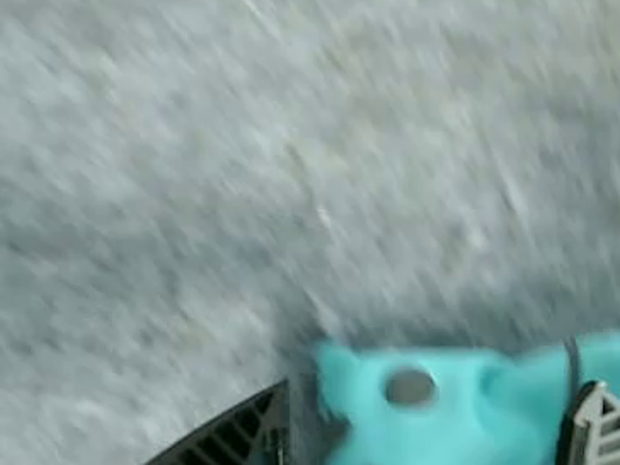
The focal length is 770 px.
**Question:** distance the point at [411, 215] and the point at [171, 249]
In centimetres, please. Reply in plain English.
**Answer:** The distance of the point at [411, 215] from the point at [171, 249] is about 5.3 centimetres.

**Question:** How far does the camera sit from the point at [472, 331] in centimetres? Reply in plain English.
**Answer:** Relative to the camera, the point at [472, 331] sits at a depth of 17.4 centimetres.

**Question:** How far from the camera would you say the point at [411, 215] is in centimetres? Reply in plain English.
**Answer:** The distance between the lens and the point at [411, 215] is 17.1 centimetres.

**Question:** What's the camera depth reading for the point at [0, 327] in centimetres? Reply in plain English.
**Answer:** The point at [0, 327] has a depth from the camera of 15.7 centimetres.

